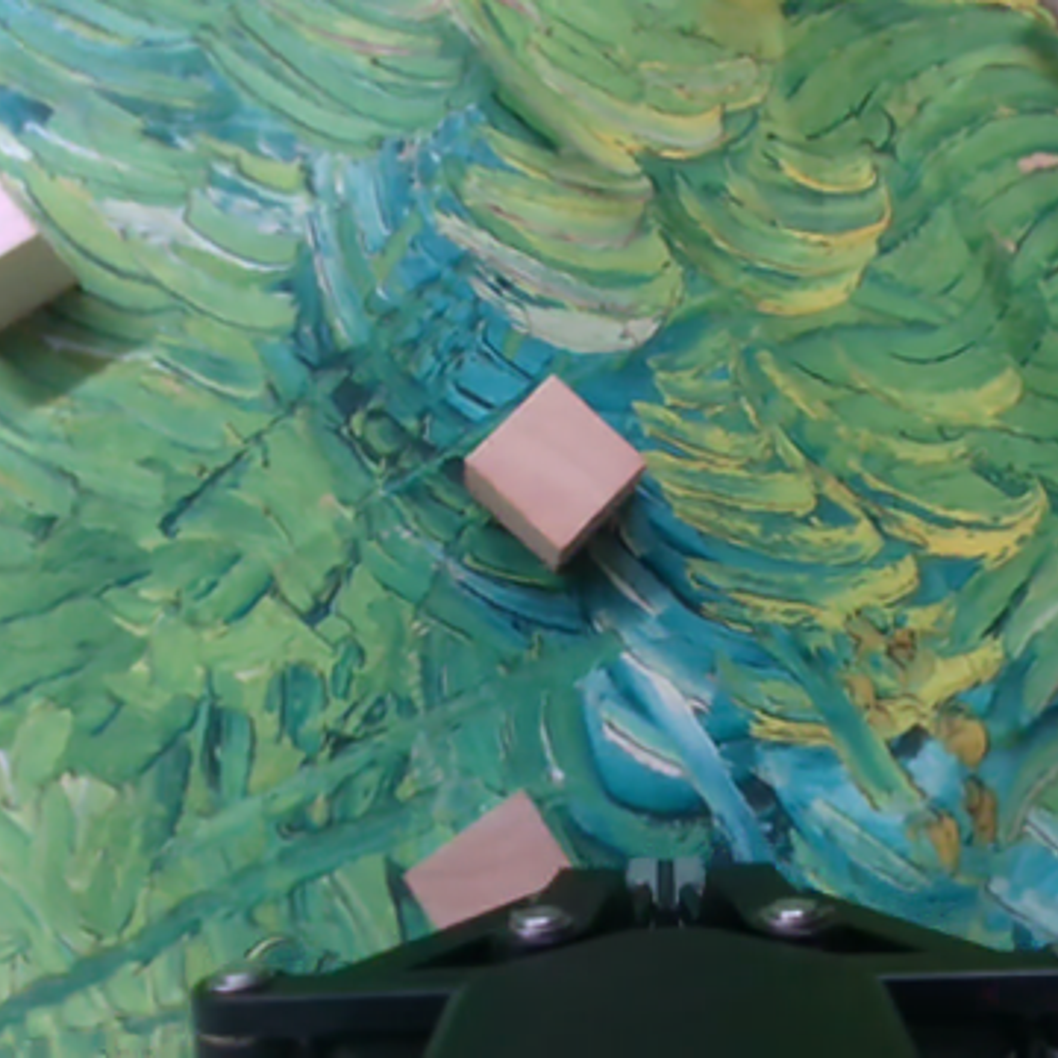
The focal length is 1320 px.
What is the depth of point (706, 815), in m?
0.317
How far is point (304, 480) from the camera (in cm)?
32.0
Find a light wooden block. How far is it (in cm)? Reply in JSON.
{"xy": [501, 856], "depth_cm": 28.1}
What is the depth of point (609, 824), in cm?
31.4
